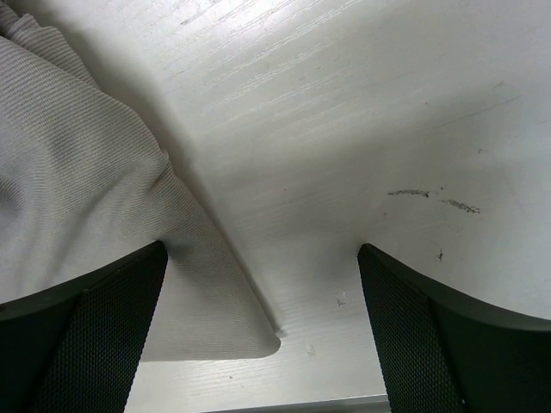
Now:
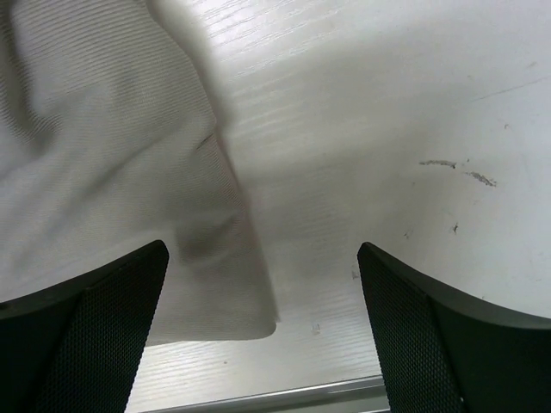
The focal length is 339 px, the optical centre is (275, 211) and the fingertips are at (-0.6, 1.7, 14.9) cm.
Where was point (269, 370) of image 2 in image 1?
[276, 385]
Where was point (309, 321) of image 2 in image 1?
[307, 342]
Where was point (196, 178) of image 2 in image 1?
[163, 211]
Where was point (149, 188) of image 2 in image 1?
[121, 225]
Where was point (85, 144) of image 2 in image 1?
[46, 202]
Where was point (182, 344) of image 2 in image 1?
[188, 360]
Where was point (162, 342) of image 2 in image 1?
[167, 358]
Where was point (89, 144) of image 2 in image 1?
[49, 200]
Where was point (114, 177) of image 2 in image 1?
[84, 226]
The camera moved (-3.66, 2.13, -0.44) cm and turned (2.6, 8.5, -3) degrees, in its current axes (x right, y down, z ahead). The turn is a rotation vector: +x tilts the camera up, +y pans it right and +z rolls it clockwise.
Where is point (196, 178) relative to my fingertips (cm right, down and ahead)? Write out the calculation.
Match in image 1: (163, 211)
Lens distortion: small
Without the rotation = (163, 211) rotated by (-2.6, -8.5, 3) degrees = (104, 219)
Shift in x = 104 − 196 = -92 px
Pixels from centre = 104 − 275 = -171 px
Depth = (focal length × move right − pixels from centre × move ahead) ÷ shift = (339 × (-3.66) − (-171) × (-0.44)) ÷ (-92) = (-1240.74 − 75.24) ÷ (-92) = -1315.98 ÷ (-92) = 14.3 cm
Right of the camera = (x − centre x) × depth ÷ focal length = (196 − 275) × 14.3 ÷ 339 = -3.3 cm
Down from the camera = (y − centre y) × depth ÷ focal length = (178 − 211) × 14.3 ÷ 339 = -1.4 cm
From the fingertips = (right, down, depth) − fingertips = (-3.3, -1.4, 14.3) − (-0.6, 1.7, 14.9) = (-2.7, -3.1, -0.6) cm
If I closed now, would that point be between the fingertips? no
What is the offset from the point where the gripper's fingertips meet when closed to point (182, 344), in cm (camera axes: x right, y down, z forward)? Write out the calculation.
Match in image 1: (188, 360)
Lens distortion: small
Without the rotation = (188, 360) rotated by (-2.6, -8.5, 3) degrees = (120, 381)
Shift in x = 120 − 182 = -62 px
Pixels from centre = 120 − 275 = -155 px
Depth = (focal length × move right − pixels from centre × move ahead) ÷ shift = (339 × (-3.66) − (-155) × (-0.44)) ÷ (-62) = (-1240.74 − 68.2) ÷ (-62) = -1308.94 ÷ (-62) = 21.1 cm
Right of the camera = (x − centre x) × depth ÷ focal length = (182 − 275) × 21.1 ÷ 339 = -5.8 cm
Down from the camera = (y − centre y) × depth ÷ focal length = (344 − 211) × 21.1 ÷ 339 = 8.3 cm
From the fingertips = (right, down, depth) − fingertips = (-5.8, 8.3, 21.1) − (-0.6, 1.7, 14.9) = (-5.2, 6.6, 6.2) cm
If I closed now, would that point be between the fingertips? no
